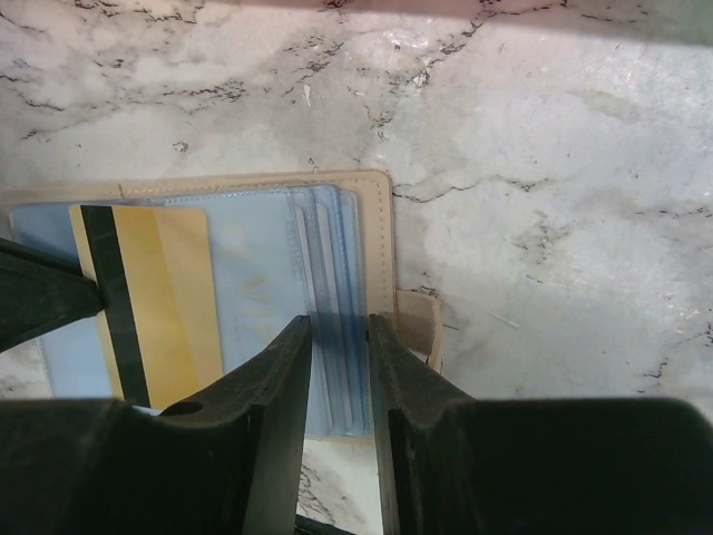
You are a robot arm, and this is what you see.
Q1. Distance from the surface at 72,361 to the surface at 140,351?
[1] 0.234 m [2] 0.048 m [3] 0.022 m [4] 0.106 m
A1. [2] 0.048 m

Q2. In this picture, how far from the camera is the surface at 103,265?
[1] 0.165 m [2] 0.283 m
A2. [1] 0.165 m

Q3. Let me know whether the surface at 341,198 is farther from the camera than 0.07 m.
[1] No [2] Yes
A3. [2] Yes

